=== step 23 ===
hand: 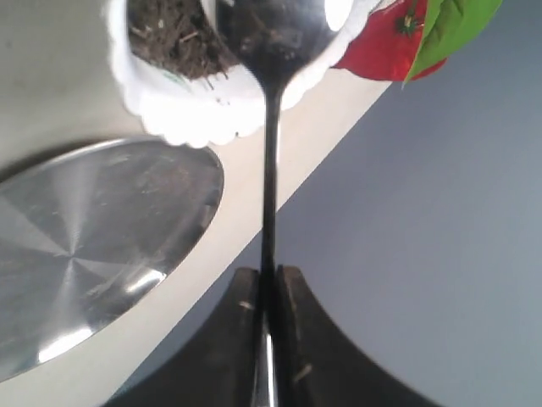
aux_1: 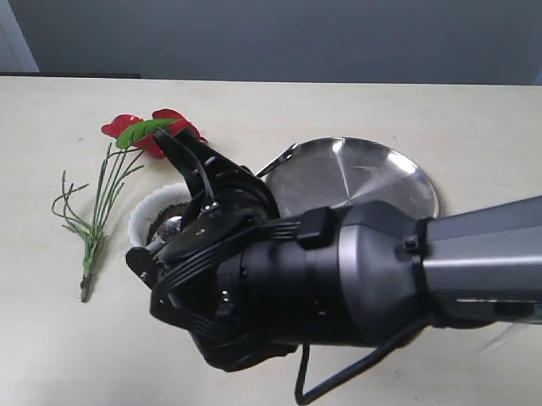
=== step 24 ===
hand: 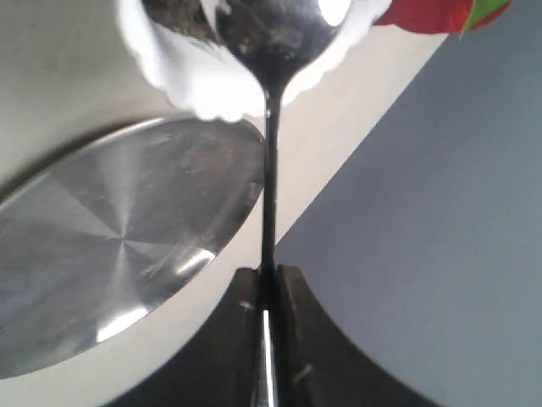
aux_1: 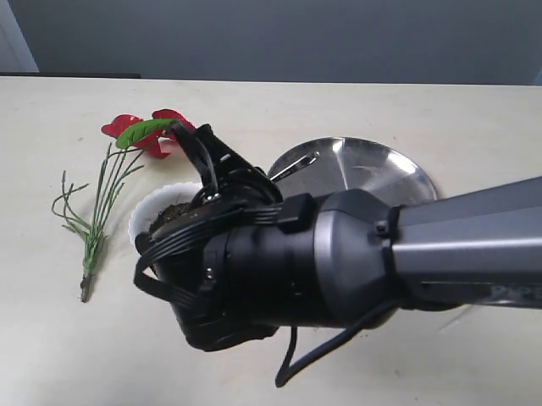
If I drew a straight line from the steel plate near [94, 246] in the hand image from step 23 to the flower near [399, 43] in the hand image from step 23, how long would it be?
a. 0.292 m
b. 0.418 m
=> a
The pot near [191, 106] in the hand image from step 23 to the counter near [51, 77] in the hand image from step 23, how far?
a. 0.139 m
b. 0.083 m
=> b
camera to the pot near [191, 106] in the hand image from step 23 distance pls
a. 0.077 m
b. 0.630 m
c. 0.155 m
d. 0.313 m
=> c
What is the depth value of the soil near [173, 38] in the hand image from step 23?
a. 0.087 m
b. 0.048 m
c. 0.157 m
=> c
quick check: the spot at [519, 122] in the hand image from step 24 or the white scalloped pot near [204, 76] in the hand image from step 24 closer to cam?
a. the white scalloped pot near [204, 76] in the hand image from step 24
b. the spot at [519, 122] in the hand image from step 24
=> a
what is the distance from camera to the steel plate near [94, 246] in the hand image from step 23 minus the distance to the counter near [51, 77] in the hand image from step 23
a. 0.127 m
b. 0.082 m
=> a
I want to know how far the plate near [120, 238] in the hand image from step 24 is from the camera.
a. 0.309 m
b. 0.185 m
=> a
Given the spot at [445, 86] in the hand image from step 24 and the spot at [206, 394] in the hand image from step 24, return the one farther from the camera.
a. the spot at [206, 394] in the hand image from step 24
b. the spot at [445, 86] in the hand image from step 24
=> b
